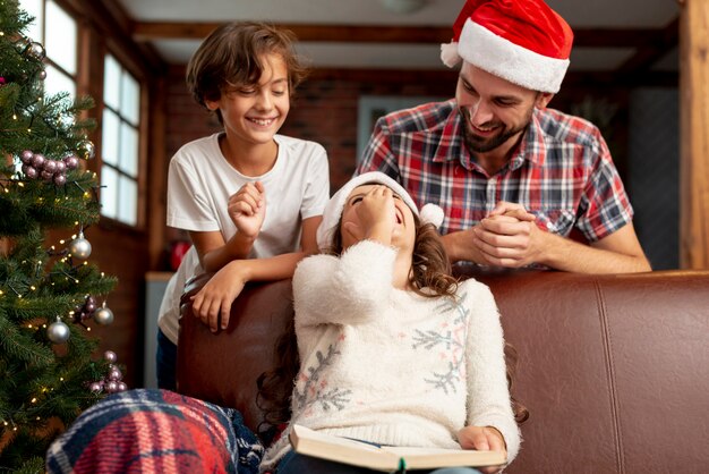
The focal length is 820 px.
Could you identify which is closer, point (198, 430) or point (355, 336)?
point (198, 430)

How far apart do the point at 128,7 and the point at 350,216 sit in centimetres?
429

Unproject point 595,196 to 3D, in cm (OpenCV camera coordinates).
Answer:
(67, -11, 226)

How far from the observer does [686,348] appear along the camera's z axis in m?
1.70

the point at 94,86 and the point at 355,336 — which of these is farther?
the point at 94,86

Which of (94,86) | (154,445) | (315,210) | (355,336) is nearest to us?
(154,445)

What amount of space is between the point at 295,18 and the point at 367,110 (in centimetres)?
138

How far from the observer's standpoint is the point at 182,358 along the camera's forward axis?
68.1 inches

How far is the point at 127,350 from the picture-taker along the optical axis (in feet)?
18.8

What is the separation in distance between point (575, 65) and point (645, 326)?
17.8 feet

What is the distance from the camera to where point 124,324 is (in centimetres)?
564

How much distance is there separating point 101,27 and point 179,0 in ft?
1.70

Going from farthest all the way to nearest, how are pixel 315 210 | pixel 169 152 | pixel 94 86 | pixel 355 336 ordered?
pixel 169 152 > pixel 94 86 > pixel 315 210 > pixel 355 336

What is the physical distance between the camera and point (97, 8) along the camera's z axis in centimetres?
504

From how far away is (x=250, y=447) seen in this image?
1.54 meters

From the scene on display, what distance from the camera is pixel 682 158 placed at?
11.9 ft

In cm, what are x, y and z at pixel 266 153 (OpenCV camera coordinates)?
(-22, -21, 205)

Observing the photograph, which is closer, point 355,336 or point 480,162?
point 355,336

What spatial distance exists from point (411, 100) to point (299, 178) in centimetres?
494

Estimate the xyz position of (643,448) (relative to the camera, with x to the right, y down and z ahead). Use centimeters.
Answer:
(58, 42, 162)

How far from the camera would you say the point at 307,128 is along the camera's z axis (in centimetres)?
675

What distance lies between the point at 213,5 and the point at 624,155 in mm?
3672

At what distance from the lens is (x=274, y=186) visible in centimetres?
201
